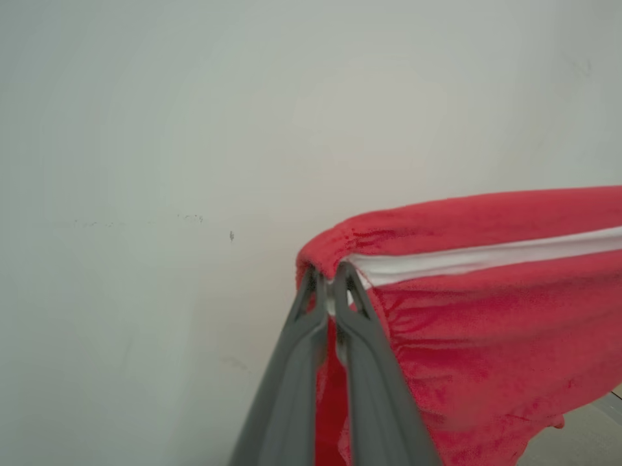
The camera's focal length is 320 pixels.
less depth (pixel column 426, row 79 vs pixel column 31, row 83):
Pixel column 31, row 83.
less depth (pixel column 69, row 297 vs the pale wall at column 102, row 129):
The pale wall at column 102, row 129.
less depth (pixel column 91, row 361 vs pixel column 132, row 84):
Pixel column 132, row 84.
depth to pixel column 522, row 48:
314 millimeters.
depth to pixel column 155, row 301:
284 millimeters.
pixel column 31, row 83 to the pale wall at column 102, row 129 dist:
44 millimeters.
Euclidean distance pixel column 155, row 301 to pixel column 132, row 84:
176 millimeters.
